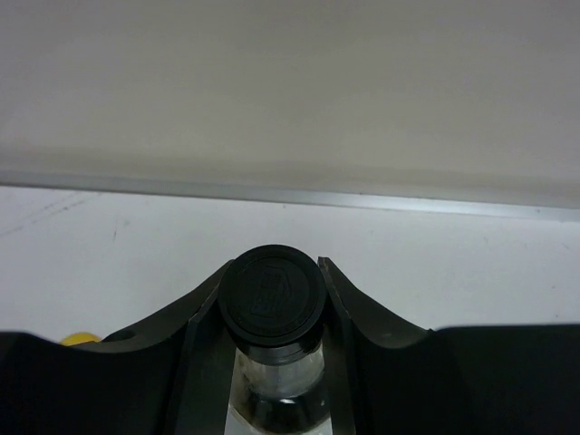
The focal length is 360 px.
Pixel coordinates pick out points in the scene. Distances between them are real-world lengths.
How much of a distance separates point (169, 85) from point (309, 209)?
0.220 meters

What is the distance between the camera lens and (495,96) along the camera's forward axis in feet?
1.040

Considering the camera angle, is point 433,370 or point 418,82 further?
point 418,82

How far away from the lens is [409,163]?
42.0 centimetres

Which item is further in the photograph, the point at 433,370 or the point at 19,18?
the point at 19,18

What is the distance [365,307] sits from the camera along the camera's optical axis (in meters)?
0.092

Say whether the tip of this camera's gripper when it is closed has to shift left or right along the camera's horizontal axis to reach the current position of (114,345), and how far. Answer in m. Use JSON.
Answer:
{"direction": "left", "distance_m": 0.025}

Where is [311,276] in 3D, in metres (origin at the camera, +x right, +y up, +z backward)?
(0.006, -0.017, -0.107)

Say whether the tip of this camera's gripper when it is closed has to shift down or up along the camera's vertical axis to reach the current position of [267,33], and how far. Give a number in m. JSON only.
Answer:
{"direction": "up", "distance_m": 0.174}

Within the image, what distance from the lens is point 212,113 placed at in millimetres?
390

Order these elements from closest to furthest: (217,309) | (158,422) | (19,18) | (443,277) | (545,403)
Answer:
1. (545,403)
2. (158,422)
3. (217,309)
4. (19,18)
5. (443,277)

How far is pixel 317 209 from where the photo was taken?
466mm

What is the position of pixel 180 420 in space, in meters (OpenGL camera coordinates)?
(-0.022, -0.039, -0.069)

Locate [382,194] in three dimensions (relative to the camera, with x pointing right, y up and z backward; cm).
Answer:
(12.3, 3.5, -48.0)

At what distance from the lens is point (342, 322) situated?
0.083 m

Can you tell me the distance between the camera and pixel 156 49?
1.051 ft

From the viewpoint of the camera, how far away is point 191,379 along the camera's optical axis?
72mm

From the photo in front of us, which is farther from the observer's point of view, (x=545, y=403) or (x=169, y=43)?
(x=169, y=43)

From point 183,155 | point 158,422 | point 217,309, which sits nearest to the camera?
point 158,422

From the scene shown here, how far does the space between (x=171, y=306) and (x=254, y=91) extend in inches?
11.75

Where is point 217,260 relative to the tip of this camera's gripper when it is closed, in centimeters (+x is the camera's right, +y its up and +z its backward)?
(-8.7, -3.0, -29.3)

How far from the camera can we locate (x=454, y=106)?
13.15 inches

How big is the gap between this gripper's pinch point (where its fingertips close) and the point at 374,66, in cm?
23.3

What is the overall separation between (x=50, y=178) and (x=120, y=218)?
0.158m

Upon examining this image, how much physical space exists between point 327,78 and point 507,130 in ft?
0.619

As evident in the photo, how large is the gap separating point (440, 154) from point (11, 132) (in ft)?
1.811

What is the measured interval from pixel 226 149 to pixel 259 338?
0.378m
